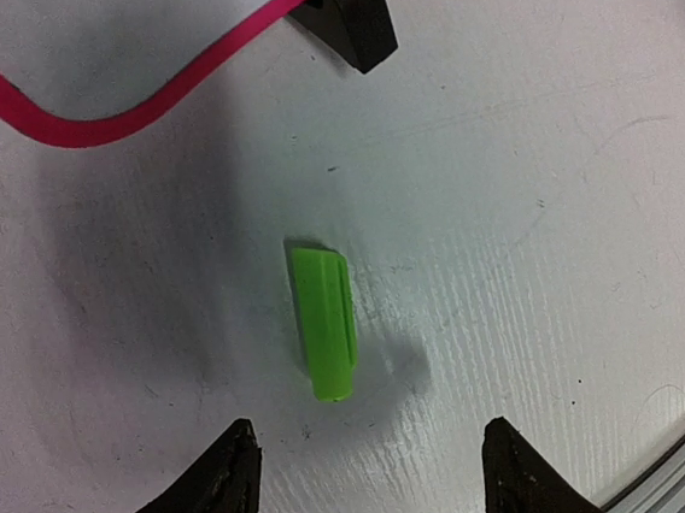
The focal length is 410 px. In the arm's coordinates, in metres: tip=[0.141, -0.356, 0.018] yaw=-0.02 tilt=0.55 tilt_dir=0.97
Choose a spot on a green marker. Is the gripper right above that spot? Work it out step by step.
Green marker: at (320, 272)
Where the gripper would land: (353, 404)
Offset right in the image ≈ -0.010 m
Offset up in the image ≈ 0.041 m
Image right, in the arm's axes = (cos(yaw), sin(yaw)) = (cos(-0.02), sin(-0.02)) = (1.000, -0.020)
Image up, in the arm's axes = (-sin(yaw), cos(yaw)) = (0.020, 1.000)
Move = offset right × image right + offset up × image up = -0.010 × (1.000, -0.020) + 0.041 × (0.020, 1.000) = (-0.009, 0.041) m
Goal = tip + move = (0.141, -0.356) + (-0.009, 0.041) = (0.132, -0.315) m
Distance to move = √((-0.009)² + 0.041²) = 0.042 m
Lined up (within 0.02 m)? 0.042 ≥ 0.02, so no
